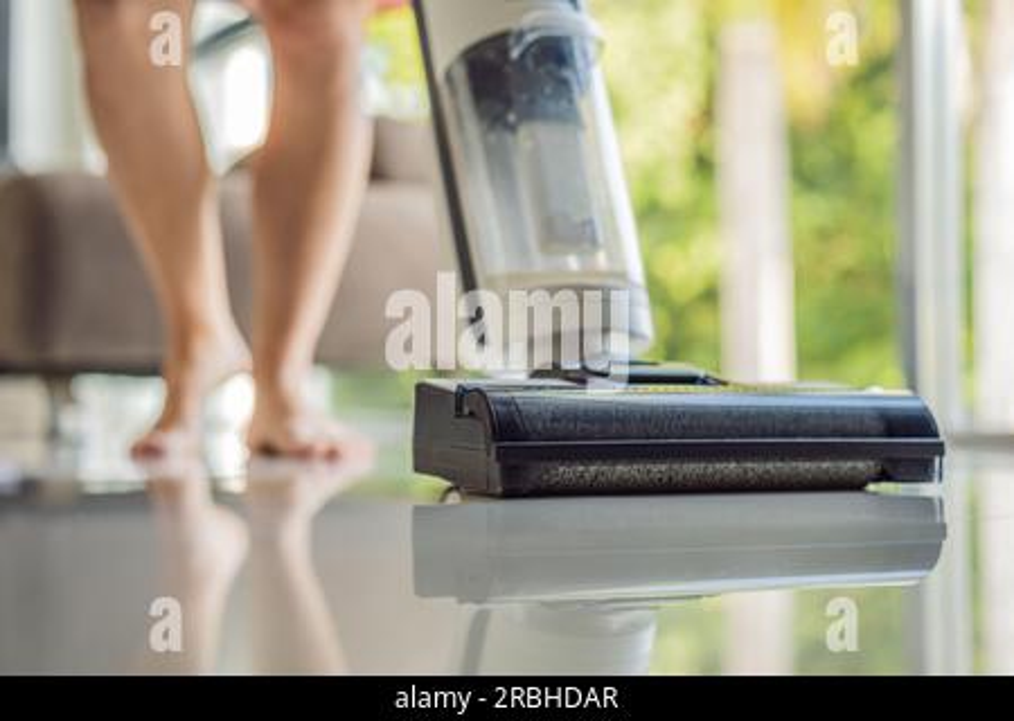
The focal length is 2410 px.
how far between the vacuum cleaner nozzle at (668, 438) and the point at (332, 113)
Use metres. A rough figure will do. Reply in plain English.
roughly 0.6 m
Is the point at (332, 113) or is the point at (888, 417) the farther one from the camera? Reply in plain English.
the point at (332, 113)
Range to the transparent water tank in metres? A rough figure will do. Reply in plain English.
About 1.4 m from the camera.
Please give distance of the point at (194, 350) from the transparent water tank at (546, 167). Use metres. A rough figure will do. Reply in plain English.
0.4 m
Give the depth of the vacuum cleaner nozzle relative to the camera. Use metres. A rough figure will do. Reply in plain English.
Its depth is about 1.2 m.
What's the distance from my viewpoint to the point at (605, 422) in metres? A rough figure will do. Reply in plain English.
It's about 1.2 m away.
